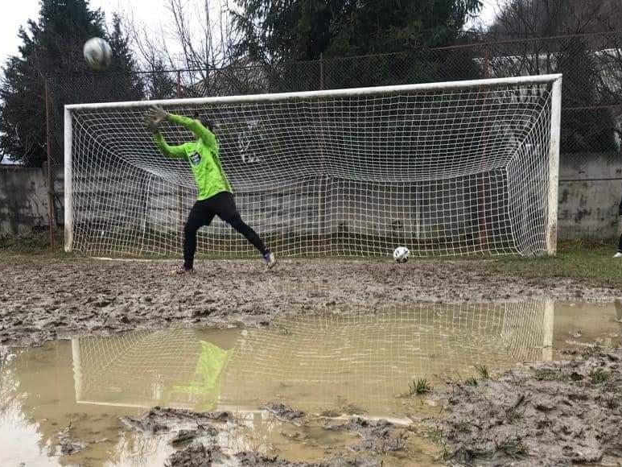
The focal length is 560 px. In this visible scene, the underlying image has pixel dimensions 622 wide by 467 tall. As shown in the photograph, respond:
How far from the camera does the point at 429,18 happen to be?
1108 centimetres

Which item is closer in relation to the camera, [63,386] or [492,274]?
[63,386]

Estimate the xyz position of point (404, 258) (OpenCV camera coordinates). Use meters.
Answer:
(1.38, 0.36, 8.31)

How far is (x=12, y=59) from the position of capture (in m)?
17.5

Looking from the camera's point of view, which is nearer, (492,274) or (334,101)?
(492,274)

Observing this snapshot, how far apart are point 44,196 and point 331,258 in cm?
684

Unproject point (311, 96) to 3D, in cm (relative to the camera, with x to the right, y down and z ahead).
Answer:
(1, -213, 862)

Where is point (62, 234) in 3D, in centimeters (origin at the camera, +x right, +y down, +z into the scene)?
(-533, 3, 1163)

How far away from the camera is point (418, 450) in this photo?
1.98 meters

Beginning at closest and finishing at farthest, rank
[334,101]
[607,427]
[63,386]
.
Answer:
[607,427] → [63,386] → [334,101]

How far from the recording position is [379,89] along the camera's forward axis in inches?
325

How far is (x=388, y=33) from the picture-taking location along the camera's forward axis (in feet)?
36.1

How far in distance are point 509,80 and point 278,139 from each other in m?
3.91

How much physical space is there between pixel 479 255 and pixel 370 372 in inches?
277

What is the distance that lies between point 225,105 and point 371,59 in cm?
290

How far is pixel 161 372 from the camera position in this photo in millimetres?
2914

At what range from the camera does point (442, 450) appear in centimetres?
197

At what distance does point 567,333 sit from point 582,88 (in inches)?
348

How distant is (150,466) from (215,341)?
167 centimetres

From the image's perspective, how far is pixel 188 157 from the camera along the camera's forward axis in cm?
682

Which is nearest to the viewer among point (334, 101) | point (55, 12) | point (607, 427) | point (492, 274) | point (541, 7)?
point (607, 427)

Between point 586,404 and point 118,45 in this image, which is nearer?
point 586,404

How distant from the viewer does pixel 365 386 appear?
269 cm
